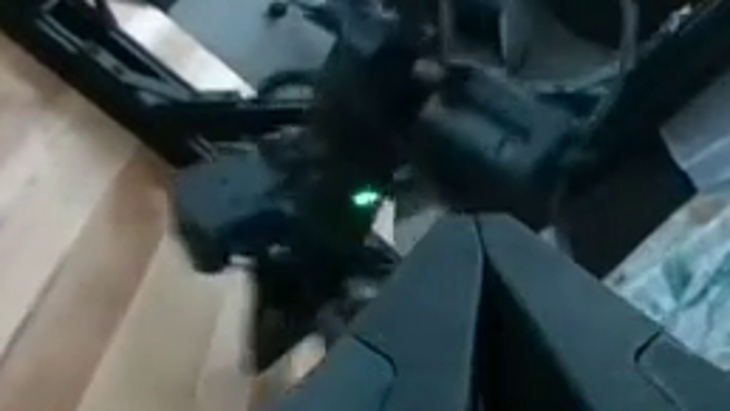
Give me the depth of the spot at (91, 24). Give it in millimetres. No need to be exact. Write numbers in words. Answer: Six hundred forty millimetres.
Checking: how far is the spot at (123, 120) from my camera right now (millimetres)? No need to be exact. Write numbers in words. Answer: Six hundred twenty-seven millimetres.
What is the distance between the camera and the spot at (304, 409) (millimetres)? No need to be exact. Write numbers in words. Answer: Sixty-four millimetres.
